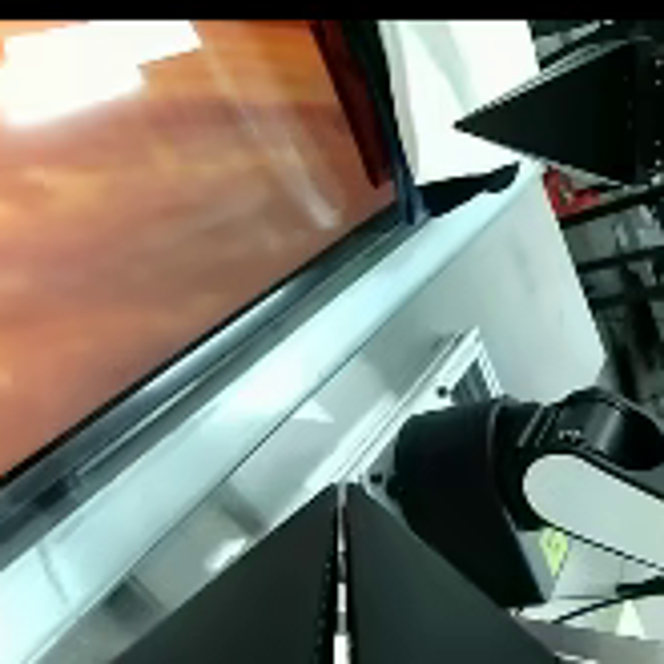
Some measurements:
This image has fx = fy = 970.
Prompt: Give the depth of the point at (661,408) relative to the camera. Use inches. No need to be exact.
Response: 154

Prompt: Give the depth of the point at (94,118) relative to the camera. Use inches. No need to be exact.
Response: 21

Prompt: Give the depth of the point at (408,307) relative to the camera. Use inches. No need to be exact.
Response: 30

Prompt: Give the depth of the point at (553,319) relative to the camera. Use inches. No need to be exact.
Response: 40

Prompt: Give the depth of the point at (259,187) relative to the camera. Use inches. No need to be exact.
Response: 25

